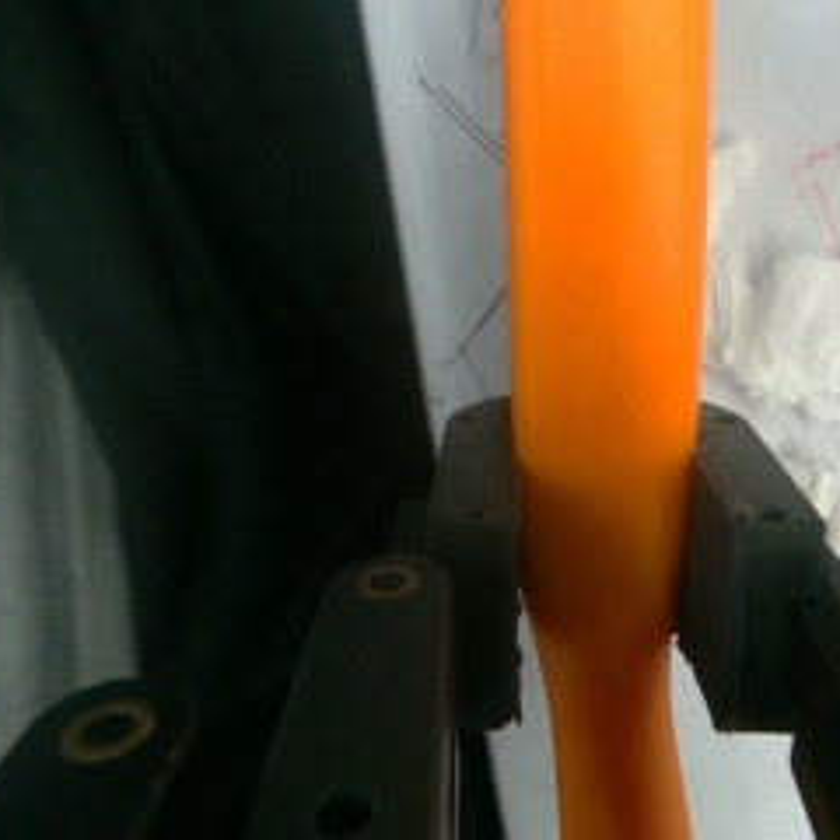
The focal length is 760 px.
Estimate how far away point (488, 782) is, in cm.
16.9
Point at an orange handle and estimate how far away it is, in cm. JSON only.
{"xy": [603, 57], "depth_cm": 7.6}
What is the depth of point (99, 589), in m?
0.244
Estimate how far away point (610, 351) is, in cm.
8.3
